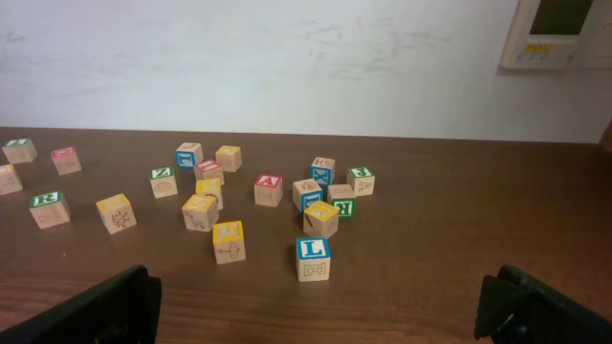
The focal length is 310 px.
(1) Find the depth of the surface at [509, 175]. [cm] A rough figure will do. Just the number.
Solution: 51
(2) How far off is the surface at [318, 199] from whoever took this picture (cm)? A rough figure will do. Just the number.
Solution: 40
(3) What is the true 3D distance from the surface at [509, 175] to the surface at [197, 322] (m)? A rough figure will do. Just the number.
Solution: 0.51
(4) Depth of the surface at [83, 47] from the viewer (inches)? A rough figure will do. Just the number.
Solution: 23
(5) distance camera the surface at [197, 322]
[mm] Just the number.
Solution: 267
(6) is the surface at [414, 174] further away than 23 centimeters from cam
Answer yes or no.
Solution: yes
